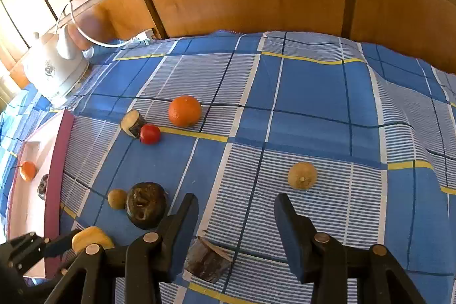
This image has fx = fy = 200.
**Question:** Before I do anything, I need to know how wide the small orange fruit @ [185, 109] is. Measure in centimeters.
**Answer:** Probably around 3.8cm.

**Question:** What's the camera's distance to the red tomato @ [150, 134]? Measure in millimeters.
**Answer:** Roughly 225mm.

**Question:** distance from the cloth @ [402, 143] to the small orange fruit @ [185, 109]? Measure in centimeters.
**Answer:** Close to 23.9cm.

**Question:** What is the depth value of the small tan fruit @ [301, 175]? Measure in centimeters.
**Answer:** I'd estimate 16.8cm.

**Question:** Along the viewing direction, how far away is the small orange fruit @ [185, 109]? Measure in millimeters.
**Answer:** Somewhere near 217mm.

